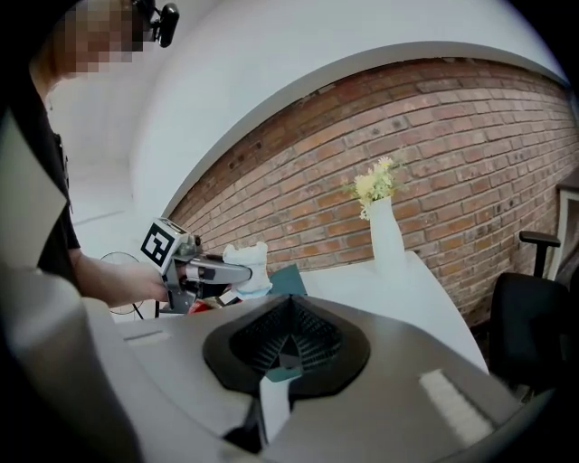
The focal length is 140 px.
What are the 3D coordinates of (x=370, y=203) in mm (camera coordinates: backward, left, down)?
(-329, -208, -69)

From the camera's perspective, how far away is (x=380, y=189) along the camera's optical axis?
28.5 centimetres

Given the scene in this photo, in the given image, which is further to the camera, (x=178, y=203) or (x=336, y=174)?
(x=178, y=203)

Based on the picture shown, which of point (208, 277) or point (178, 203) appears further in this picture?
point (178, 203)

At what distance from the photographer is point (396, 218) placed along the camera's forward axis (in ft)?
1.39

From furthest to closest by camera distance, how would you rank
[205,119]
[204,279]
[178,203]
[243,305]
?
[178,203]
[205,119]
[204,279]
[243,305]

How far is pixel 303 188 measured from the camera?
0.54 m

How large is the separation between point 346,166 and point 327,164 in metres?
0.07

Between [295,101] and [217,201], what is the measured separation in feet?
2.19

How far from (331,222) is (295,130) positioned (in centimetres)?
40.2

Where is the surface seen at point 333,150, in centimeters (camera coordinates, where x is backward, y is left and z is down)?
(-45.1, -15.3, -29.0)

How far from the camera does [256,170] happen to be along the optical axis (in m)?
0.60

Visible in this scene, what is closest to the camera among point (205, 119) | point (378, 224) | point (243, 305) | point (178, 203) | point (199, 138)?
point (243, 305)

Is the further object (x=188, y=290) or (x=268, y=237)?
(x=268, y=237)

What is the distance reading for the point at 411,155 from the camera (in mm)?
343

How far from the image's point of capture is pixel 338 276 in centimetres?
48.8

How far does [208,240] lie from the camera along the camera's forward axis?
0.91 metres

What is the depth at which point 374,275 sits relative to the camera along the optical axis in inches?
15.68

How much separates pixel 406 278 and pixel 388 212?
7.98 inches

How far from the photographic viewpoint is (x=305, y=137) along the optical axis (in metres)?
0.48

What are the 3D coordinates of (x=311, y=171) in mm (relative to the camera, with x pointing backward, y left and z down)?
(-504, -78, -225)

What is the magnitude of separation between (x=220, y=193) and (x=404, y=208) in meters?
0.90

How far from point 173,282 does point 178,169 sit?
806mm
